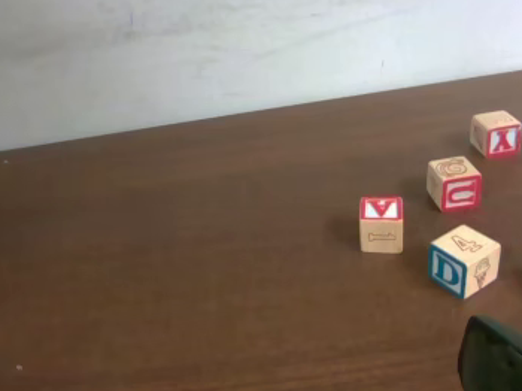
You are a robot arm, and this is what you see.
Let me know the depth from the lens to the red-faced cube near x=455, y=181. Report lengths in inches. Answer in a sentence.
The camera sees the red-faced cube near x=455, y=181 at a depth of 14.7 inches.
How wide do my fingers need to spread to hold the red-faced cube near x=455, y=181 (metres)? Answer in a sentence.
The physical width of the red-faced cube near x=455, y=181 comes out to 0.040 metres.
